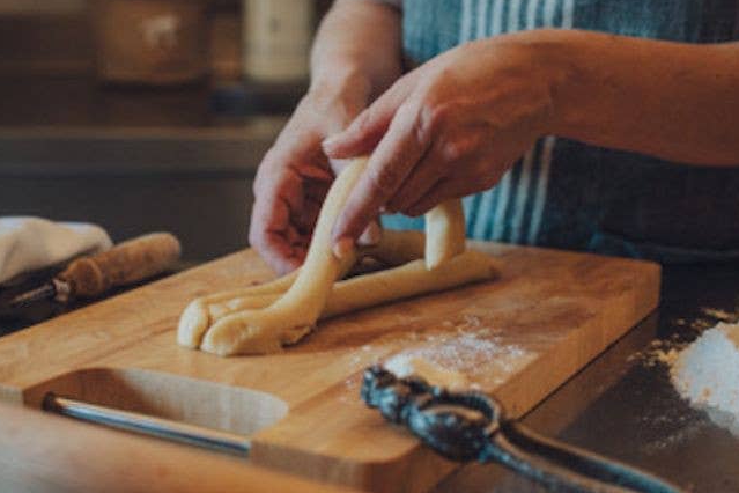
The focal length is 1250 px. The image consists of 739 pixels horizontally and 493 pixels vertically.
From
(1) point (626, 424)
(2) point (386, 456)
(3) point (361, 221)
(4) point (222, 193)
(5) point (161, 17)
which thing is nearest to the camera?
(2) point (386, 456)

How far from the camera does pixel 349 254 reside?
1065 mm

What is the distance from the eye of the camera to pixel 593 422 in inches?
34.5

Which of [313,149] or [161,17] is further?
[161,17]

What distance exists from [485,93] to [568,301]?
199mm

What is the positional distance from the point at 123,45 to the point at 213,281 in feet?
5.08

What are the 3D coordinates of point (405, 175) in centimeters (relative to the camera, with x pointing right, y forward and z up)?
(3, 103, 6)

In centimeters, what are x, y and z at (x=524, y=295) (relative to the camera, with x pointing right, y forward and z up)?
(14, 113, -4)

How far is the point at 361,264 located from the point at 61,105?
1.36 metres

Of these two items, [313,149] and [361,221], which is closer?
[361,221]

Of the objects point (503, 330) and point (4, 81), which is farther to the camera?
point (4, 81)

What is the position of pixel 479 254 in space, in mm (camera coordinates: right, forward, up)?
(104, 1188, -7)

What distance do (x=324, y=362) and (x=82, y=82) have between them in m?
1.93

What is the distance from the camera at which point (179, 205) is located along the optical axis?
2172 mm

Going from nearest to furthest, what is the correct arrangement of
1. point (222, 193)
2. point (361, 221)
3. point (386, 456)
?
point (386, 456)
point (361, 221)
point (222, 193)

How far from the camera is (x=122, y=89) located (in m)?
2.63

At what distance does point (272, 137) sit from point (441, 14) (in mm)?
696

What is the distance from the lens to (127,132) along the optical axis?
2.13 m

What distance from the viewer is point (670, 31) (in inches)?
53.0

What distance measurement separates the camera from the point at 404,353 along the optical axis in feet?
3.11

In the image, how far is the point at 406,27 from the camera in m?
1.54

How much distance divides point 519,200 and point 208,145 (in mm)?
854

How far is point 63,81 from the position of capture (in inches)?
108
